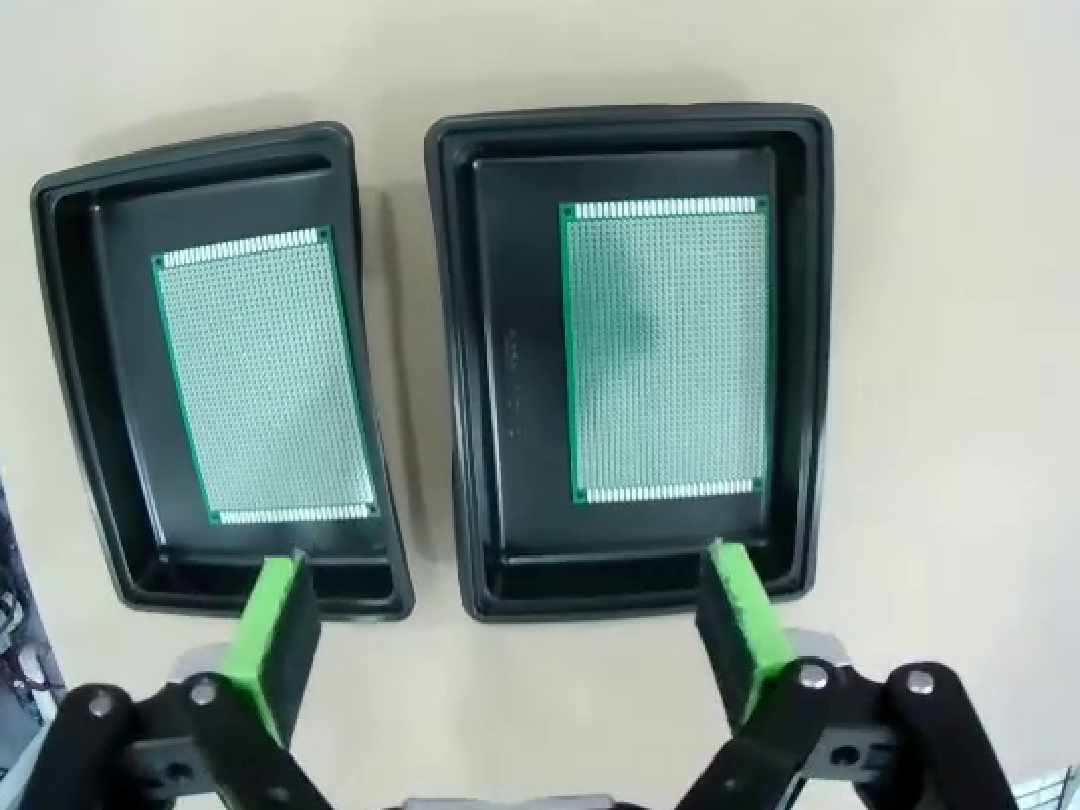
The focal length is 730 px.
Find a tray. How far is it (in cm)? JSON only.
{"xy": [540, 554], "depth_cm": 29.6}
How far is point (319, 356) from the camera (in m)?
0.279
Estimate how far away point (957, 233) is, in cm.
26.0
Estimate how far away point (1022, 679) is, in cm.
30.8
